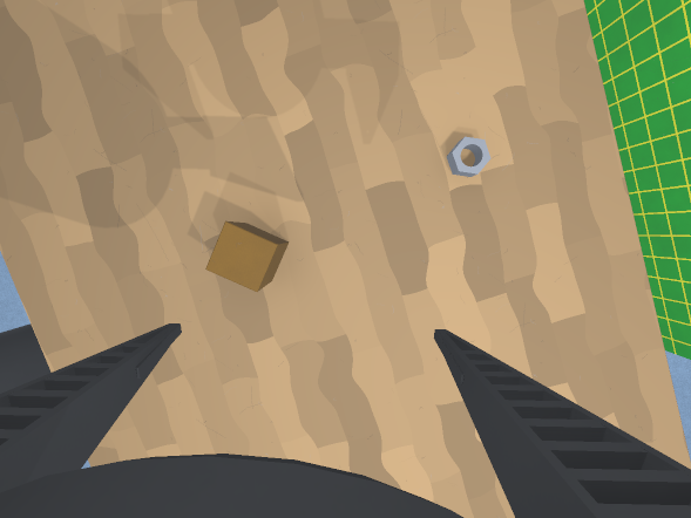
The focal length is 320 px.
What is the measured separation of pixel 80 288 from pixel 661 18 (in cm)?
68.9

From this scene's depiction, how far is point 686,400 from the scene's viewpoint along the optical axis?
112.1cm

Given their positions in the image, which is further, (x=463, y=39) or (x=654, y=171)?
(x=654, y=171)

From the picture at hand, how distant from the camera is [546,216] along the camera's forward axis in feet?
0.867

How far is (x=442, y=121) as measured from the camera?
0.256 m

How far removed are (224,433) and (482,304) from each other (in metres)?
0.248

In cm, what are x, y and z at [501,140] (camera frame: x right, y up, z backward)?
(12.3, 9.4, -25.8)

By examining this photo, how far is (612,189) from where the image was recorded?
0.866 ft

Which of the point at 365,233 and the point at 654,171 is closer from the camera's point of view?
the point at 365,233

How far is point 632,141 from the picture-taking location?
47.8cm

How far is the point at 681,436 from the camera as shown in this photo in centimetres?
28.3

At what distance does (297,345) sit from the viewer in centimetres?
26.8

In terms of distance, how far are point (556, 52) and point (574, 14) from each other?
0.096 feet

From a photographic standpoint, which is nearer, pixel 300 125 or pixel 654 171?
pixel 300 125

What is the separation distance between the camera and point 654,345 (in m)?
0.276

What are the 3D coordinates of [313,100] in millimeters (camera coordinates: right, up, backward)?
(-26, 125, -252)

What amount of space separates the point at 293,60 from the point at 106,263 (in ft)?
0.736
